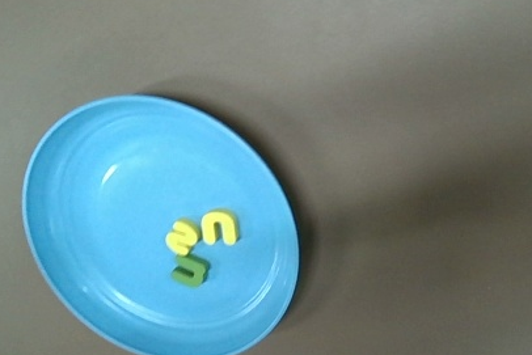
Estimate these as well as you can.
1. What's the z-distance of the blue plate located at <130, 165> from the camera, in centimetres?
~34.7 cm.
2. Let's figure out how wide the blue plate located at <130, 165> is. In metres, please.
~0.196 m.
